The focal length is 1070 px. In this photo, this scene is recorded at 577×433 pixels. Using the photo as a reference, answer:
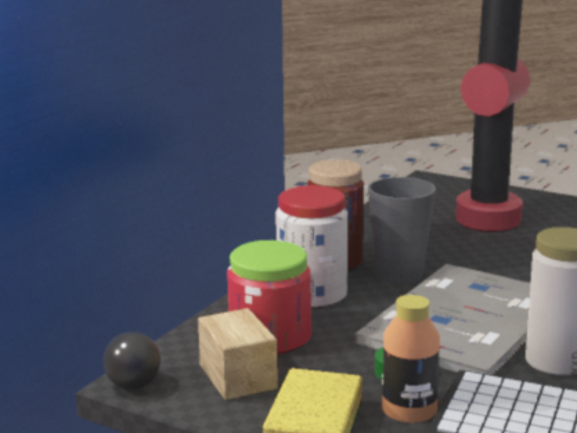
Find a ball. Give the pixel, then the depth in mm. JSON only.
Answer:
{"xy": [132, 360], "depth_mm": 1035}

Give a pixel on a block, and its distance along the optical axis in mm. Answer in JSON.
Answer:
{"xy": [238, 353], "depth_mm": 1032}

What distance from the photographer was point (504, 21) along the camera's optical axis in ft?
4.481

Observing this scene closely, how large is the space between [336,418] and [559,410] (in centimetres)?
20.8

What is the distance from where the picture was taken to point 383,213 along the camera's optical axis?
1.264 metres

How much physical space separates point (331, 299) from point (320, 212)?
10.8 centimetres

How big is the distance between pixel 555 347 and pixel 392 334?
18.7 cm

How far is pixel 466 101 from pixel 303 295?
43.3 centimetres

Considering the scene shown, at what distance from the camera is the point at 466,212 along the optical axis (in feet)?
4.778

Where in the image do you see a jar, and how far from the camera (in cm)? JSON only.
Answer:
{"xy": [321, 237], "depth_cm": 119.9}

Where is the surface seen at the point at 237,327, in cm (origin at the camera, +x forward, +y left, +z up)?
(106.6, 5.1, -11.0)

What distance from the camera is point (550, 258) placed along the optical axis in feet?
3.422

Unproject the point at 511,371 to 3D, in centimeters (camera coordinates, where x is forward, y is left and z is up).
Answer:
(109.3, -22.6, -15.7)

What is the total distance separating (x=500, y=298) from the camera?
122.9 centimetres

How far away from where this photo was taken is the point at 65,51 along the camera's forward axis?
1.329 meters

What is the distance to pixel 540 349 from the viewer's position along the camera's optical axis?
1.076 metres

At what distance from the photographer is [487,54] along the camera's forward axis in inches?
54.64
